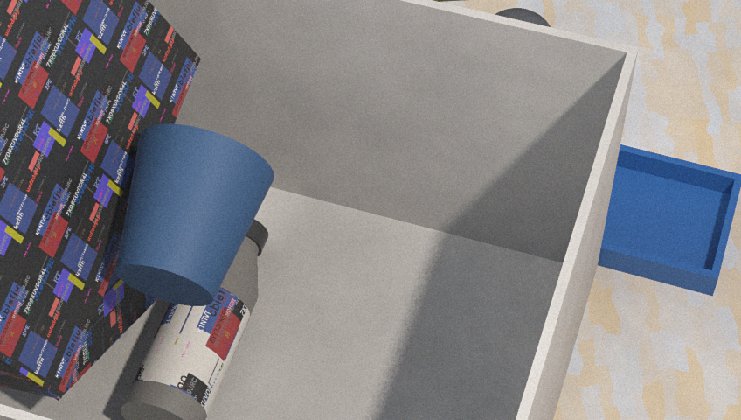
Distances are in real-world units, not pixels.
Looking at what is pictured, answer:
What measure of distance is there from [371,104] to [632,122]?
22.9 cm

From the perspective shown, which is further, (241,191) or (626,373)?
(626,373)

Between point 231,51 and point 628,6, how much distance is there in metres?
0.34

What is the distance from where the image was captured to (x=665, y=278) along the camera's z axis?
0.97 meters

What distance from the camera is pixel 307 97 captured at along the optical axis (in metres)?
0.92

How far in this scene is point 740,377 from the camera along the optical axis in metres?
0.93

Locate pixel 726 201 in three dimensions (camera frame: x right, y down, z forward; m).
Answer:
(0.238, -0.006, 1.005)

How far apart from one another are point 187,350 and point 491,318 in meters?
0.20

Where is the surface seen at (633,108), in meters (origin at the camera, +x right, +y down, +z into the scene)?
(0.185, -0.072, 1.055)

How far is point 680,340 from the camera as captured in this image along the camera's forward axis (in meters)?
0.95

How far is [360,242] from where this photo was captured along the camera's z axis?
99.3 centimetres

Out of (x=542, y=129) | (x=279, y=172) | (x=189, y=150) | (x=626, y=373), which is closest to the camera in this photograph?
(x=189, y=150)

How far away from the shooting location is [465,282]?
974 millimetres

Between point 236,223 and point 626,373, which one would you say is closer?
point 236,223

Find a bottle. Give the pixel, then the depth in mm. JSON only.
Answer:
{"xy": [197, 345], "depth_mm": 898}

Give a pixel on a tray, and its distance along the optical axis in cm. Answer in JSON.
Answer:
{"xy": [668, 220], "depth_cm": 99.8}

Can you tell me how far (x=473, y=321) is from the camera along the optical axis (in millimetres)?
958

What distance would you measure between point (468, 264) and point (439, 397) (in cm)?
9.9

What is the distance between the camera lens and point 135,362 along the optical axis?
94.7 centimetres
